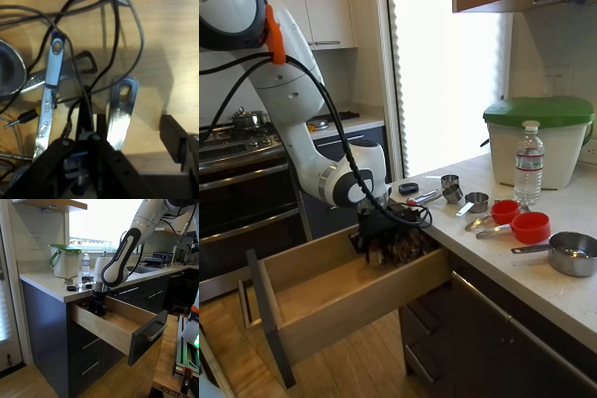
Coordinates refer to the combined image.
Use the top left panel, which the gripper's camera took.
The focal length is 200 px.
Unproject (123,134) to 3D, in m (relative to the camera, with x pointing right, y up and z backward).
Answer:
(0.021, -0.030, -0.172)

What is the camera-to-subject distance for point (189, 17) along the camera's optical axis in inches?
5.51

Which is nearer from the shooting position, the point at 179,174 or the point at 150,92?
the point at 179,174

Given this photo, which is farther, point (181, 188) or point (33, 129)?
point (33, 129)

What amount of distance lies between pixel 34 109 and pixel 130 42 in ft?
0.29

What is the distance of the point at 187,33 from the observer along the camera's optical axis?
144 millimetres

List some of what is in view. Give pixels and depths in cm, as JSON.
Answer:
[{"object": "silver spoon handle", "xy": [122, 111], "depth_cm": 16.4}]

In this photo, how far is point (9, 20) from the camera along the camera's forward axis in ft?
0.45

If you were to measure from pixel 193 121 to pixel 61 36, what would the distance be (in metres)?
0.13

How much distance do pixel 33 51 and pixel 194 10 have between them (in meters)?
0.11

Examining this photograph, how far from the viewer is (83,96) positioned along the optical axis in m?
0.16

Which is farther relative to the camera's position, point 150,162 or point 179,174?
point 150,162

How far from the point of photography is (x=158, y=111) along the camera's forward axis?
0.557ft

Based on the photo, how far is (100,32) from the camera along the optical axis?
0.470ft

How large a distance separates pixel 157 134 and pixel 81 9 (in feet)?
0.39

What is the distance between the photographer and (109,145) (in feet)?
0.36

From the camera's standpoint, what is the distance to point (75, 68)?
0.499ft

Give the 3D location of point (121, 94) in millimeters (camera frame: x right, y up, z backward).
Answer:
(17, 4, -161)
